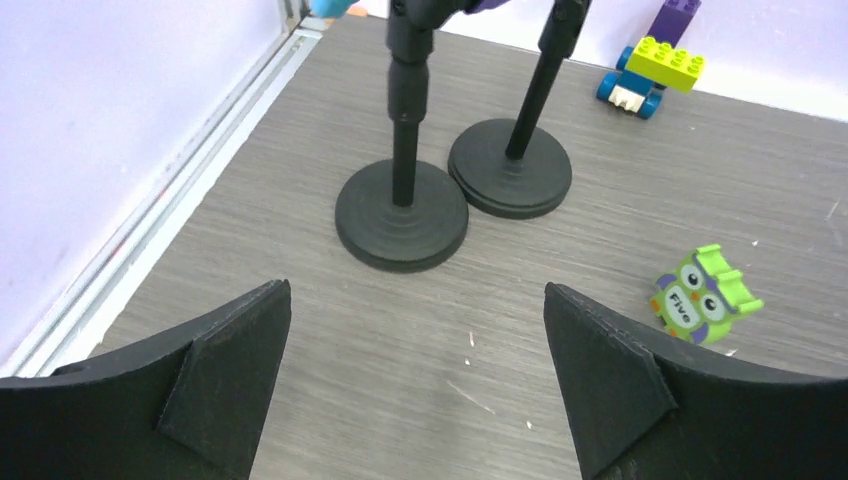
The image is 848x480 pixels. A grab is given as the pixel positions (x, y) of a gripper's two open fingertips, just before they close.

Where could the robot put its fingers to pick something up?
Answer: [[619, 60], [695, 103]]

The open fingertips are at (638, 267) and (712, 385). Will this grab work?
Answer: No

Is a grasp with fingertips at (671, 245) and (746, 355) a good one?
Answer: Yes

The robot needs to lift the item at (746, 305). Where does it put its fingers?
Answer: [[647, 264], [758, 335]]

